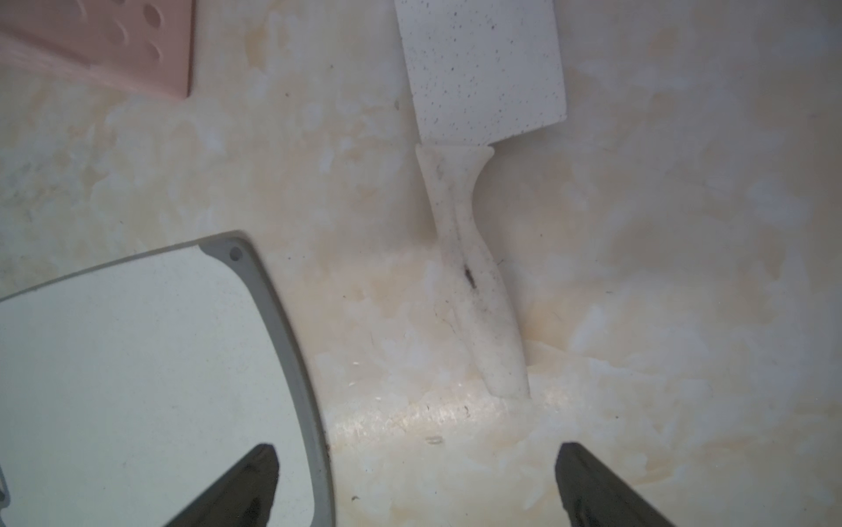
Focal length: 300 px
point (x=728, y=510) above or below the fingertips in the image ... Below.
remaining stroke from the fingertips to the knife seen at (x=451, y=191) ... 7 centimetres.
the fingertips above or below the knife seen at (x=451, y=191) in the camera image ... Below.
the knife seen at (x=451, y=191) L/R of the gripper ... Right.
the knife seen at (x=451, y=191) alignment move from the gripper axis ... 1 centimetre right and 6 centimetres up.
